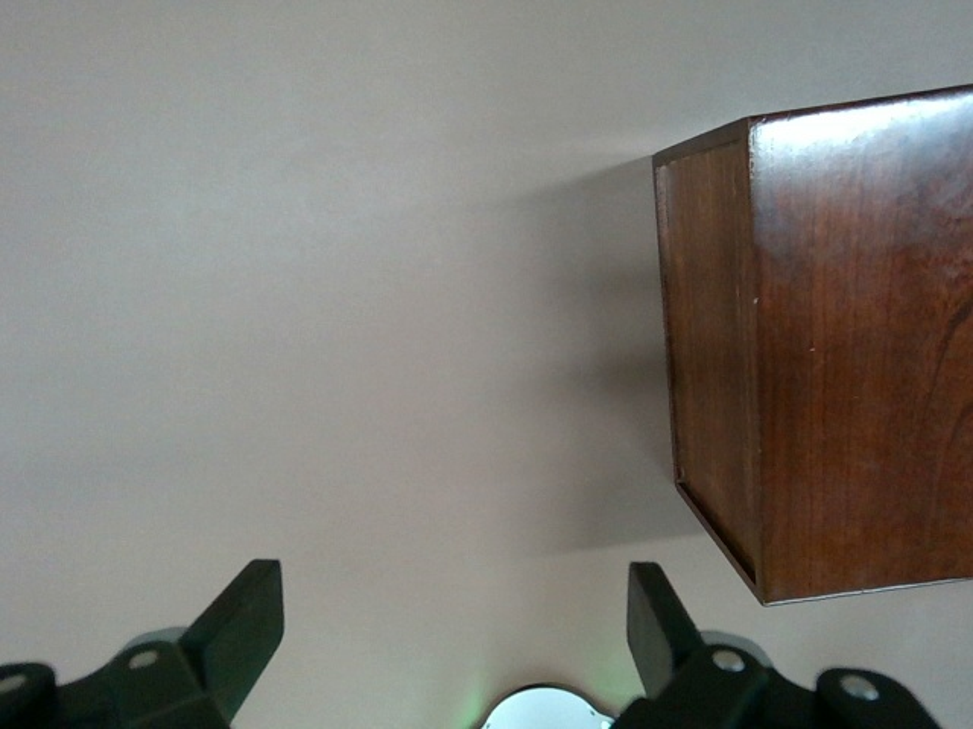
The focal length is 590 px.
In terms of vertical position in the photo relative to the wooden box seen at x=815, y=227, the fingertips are further down.
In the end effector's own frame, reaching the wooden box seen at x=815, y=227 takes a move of 216 millimetres to the right, 135 millimetres up and 221 millimetres forward.
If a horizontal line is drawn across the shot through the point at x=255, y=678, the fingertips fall above it.
